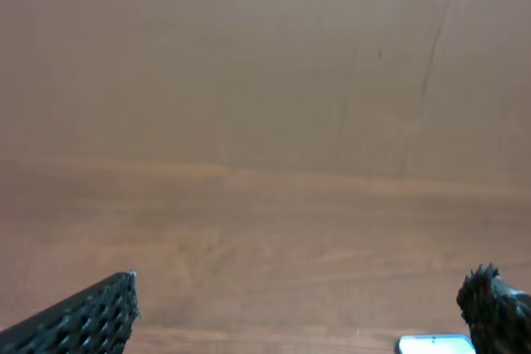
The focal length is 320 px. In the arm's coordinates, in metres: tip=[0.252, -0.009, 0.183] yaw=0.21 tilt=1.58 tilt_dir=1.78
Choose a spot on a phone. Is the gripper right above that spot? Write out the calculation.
Phone: at (448, 340)
Spot straight below the gripper: below the image
Offset right in the image ≈ 0.178 m
Offset up in the image ≈ 0.138 m
Image right, in the arm's axes = (cos(yaw), sin(yaw)) = (cos(0.21), sin(0.21)) = (0.978, 0.208)
Image up, in the arm's axes = (-sin(yaw), cos(yaw)) = (-0.208, 0.978)
Move = offset right * image right + offset up * image up = 0.178 * (0.978, 0.208) + 0.138 * (-0.208, 0.978) = (0.145, 0.172) m
New position = tip + move = (0.252, -0.009) + (0.145, 0.172) = (0.397, 0.163) m
Length of the move = sqrt(0.145^2 + 0.172^2) = 0.225 m
Lined up (within 0.02 m)? 0.225 >= 0.02, so no
